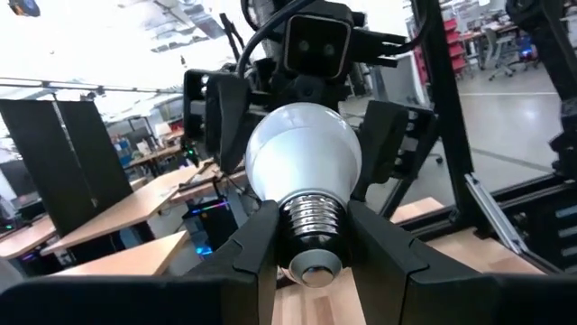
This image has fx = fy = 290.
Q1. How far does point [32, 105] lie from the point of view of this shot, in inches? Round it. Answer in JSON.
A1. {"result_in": 79}

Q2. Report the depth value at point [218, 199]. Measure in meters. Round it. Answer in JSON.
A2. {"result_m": 2.22}

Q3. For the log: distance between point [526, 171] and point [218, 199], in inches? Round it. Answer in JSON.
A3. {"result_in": 92}

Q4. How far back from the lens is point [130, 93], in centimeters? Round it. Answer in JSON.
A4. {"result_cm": 471}

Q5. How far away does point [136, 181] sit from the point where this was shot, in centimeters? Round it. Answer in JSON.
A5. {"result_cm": 319}

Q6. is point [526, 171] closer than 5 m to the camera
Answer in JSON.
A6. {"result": true}

